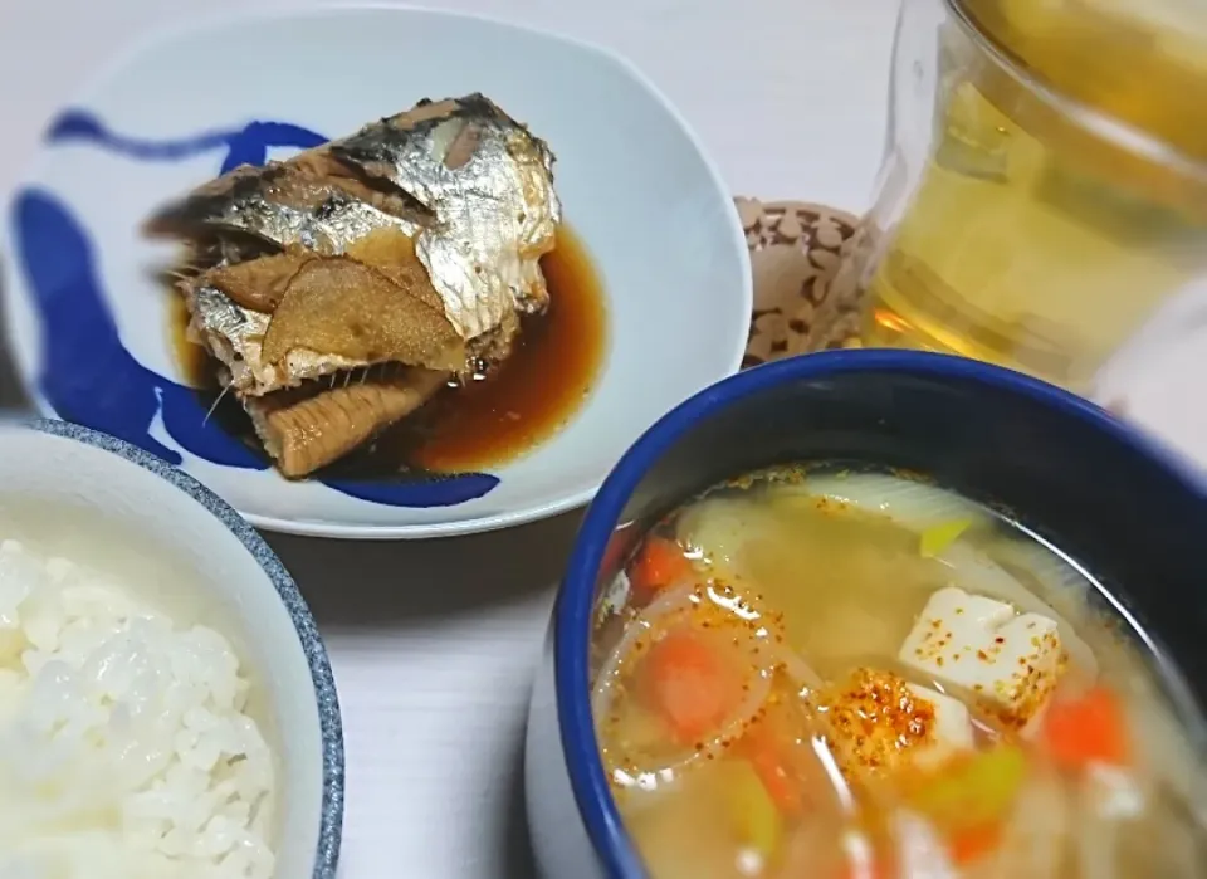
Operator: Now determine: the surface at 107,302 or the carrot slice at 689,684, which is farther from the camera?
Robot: the surface at 107,302
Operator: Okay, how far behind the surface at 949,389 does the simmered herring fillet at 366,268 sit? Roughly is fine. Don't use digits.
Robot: eight centimetres
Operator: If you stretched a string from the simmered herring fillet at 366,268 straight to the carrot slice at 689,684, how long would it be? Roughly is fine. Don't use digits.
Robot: thirteen centimetres
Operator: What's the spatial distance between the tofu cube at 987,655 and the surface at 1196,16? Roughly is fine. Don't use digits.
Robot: twelve centimetres
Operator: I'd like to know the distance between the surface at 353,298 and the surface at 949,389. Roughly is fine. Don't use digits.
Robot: thirteen centimetres
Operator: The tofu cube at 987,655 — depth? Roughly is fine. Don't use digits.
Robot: thirty-one centimetres
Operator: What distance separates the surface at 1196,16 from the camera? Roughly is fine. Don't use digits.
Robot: thirty-three centimetres
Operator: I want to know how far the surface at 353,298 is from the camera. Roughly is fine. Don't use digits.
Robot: thirty-eight centimetres
